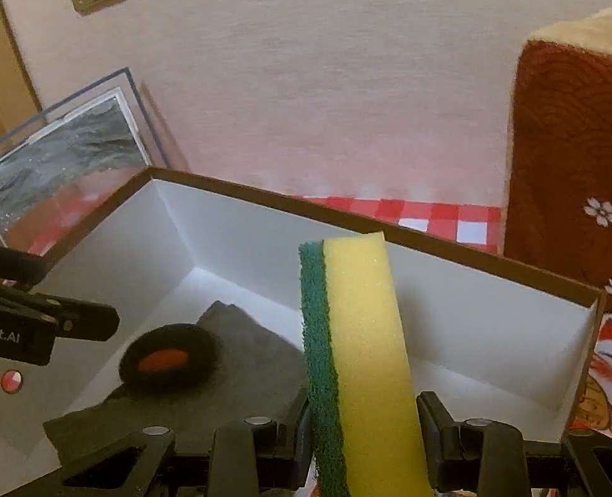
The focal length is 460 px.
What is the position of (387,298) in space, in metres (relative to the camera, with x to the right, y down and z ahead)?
(0.025, 0.015, 0.143)

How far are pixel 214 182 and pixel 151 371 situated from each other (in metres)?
0.150

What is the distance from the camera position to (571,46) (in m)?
0.147

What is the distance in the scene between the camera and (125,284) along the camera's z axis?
15.11 inches

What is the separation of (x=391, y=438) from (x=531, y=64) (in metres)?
0.152

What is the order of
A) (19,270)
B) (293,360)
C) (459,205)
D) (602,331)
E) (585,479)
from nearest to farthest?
(585,479) → (602,331) → (19,270) → (293,360) → (459,205)

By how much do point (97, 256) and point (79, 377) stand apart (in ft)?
0.342

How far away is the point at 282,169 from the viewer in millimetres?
503

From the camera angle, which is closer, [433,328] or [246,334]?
[433,328]

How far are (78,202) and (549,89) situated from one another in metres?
0.448

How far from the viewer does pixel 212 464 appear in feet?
0.250

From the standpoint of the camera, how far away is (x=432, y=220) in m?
0.429

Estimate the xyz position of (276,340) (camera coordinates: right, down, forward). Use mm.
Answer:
(-22, 66, 337)

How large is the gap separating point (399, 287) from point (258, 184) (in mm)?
293

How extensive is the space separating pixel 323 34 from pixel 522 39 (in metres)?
0.169

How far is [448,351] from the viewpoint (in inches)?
11.34

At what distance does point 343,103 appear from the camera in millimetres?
425

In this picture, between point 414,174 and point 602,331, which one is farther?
point 414,174

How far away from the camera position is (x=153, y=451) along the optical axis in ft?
0.260

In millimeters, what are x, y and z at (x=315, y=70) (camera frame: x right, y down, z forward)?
(6, -164, 411)

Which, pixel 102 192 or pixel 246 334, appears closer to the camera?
pixel 246 334

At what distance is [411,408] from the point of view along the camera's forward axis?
0.395 feet

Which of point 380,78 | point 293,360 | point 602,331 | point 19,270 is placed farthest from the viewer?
point 380,78
